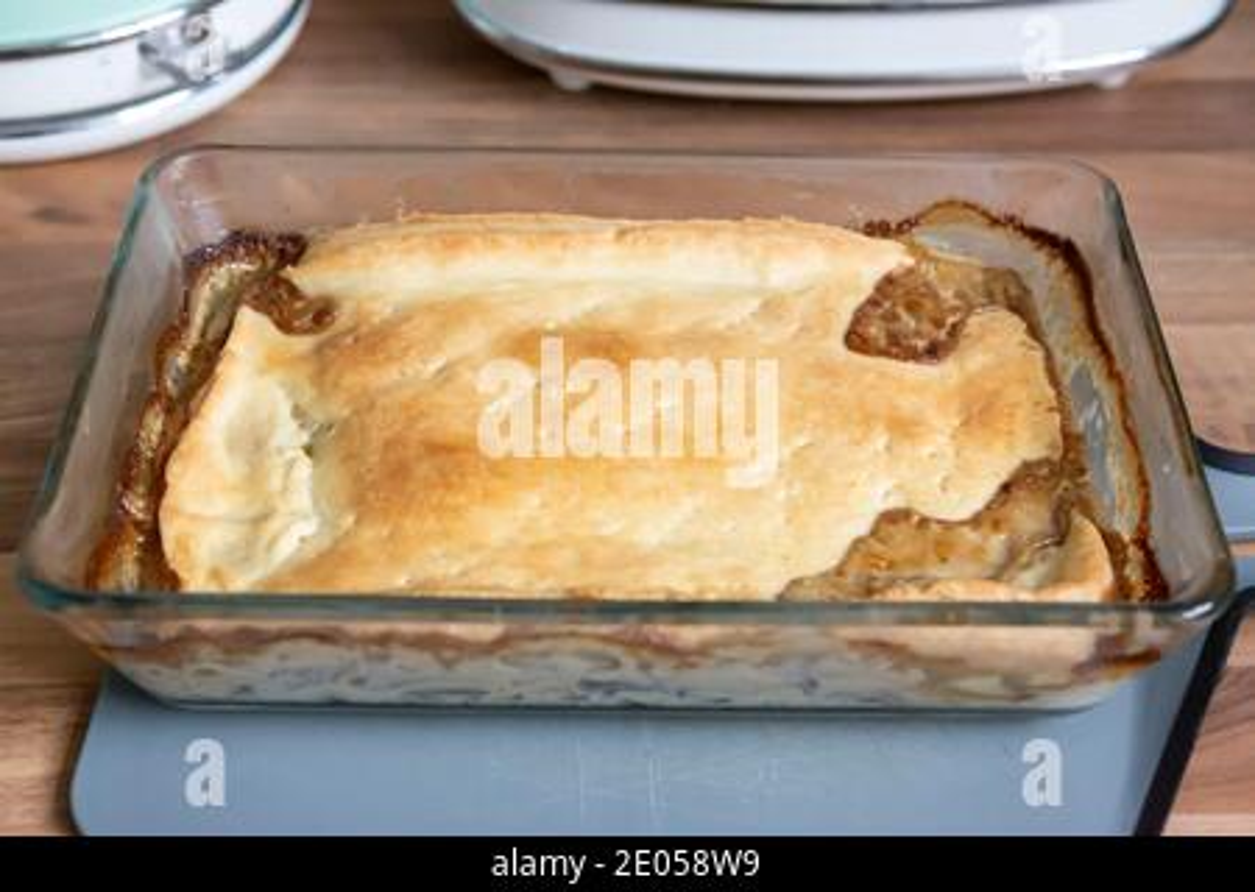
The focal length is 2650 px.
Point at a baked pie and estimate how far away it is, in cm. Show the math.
Pixel: (584, 475)
Edge pixels: (149, 408), (1077, 441)
Apparent size = √((1077 − 149)² + (441 − 408)²) = 929 px
Physical size ≈ 28.1 cm
Depth = focal length × physical size / apparent size = 2650 × 28.1 / 929 = 80.2 cm
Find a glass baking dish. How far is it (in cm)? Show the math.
Pixel: (564, 625)
Edge pixels: (54, 450), (1200, 483)
Apparent size = √((1200 − 54)² + (483 − 450)²) = 1146 px
Physical size ≈ 32.2 cm
Depth = focal length × physical size / apparent size = 2650 × 32.2 / 1146 = 74.5 cm
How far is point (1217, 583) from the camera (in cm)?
71.7
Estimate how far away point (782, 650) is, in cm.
72.2
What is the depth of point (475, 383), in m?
0.807
